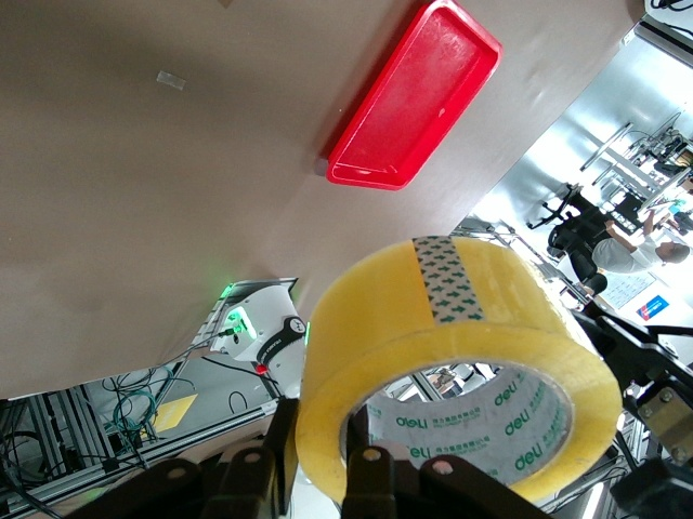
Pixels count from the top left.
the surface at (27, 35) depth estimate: 37.0cm.
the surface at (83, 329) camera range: 70.0cm.
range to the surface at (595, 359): 12.1cm.
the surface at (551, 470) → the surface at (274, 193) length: 64.5cm.
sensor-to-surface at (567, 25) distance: 89.0cm.
